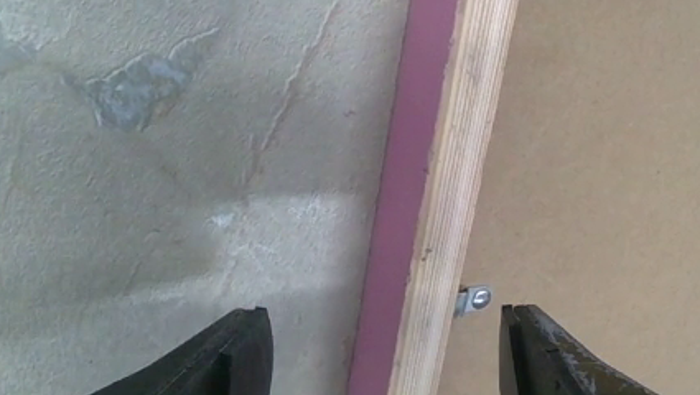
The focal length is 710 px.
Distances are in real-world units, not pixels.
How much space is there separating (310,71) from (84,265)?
0.205 ft

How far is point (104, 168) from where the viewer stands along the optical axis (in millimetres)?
147

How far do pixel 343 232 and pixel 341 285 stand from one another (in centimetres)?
1.5

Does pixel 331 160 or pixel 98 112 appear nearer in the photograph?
pixel 98 112

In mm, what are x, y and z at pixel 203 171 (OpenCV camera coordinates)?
(-31, -5, 156)

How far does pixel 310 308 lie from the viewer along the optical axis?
181mm

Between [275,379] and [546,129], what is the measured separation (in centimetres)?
9.6

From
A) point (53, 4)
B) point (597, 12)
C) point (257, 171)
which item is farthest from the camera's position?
point (597, 12)

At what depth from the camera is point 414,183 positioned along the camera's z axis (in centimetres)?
16.3

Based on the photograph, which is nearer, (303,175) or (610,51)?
(303,175)

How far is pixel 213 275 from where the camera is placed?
0.166 m

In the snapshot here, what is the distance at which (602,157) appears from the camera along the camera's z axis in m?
0.197

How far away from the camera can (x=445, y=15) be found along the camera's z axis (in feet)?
0.505

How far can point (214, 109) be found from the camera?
0.499 ft

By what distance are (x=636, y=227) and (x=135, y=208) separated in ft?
0.482

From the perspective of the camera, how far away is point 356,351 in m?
0.189

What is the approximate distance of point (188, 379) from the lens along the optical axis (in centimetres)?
10.2

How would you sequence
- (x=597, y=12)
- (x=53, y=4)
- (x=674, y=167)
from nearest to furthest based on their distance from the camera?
1. (x=53, y=4)
2. (x=597, y=12)
3. (x=674, y=167)

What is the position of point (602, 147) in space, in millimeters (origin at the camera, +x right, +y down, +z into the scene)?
(72, -14, 196)

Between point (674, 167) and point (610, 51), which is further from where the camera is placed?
point (674, 167)

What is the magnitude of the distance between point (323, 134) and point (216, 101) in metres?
0.026

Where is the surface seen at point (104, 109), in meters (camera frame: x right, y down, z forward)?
(-0.047, -0.017, 0.143)

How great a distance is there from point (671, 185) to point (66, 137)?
171 millimetres
